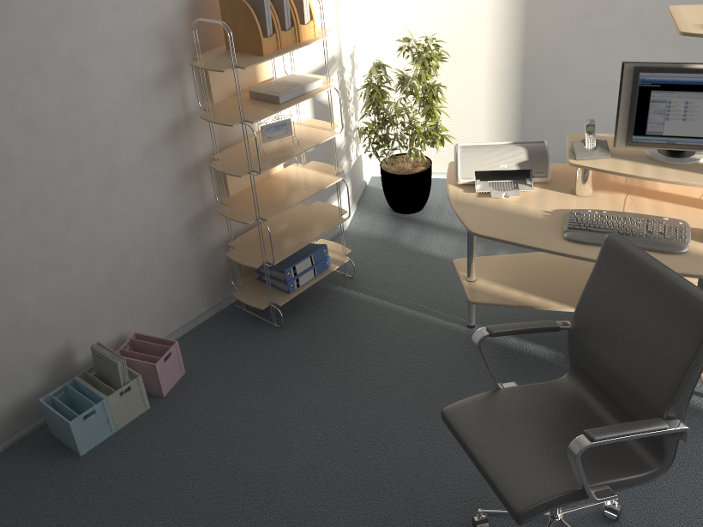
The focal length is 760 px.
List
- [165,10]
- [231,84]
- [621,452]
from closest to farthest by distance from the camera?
1. [621,452]
2. [165,10]
3. [231,84]

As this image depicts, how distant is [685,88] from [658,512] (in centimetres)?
165

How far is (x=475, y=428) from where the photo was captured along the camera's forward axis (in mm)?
2482

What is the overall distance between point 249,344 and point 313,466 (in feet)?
2.98

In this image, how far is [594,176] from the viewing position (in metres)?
3.53

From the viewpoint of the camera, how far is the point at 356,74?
16.1 ft

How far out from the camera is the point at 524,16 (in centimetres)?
463

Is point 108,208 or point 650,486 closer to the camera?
point 650,486

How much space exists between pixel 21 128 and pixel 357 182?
2.55 m

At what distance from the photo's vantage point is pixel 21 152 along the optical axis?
300 cm

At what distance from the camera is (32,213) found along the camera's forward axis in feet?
10.2

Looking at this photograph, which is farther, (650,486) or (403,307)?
(403,307)

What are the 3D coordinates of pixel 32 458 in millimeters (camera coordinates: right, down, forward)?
(-1374, 837, 3276)

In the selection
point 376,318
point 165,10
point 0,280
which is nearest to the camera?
point 0,280

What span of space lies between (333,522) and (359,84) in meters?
3.04

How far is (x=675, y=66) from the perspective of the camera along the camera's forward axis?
10.0ft

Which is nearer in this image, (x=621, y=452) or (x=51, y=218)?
(x=621, y=452)

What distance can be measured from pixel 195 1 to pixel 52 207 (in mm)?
1134

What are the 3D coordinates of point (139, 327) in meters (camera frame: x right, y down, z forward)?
(-1.05, 0.32, 3.75)

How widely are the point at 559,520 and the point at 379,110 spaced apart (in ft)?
8.80

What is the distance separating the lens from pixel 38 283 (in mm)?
3242

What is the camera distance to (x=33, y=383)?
11.1 feet

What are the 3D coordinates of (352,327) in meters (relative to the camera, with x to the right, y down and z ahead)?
(0.01, 0.33, 3.90)
